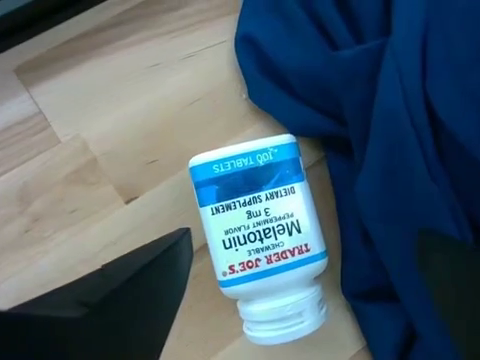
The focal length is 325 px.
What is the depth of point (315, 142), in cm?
17.8
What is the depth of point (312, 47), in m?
0.146
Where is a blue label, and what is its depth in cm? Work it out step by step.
Pixel: (259, 240)
Opposite edges: (243, 154), (273, 274)
Span in the image = √((273 - 243)² + (274 - 154)²) = 124 px
Actual span ≈ 5.0 cm
Distance from the camera = focal length × actual span / span in the image = 325 × 5.0 / 124 = 13.1 cm
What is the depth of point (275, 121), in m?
0.176
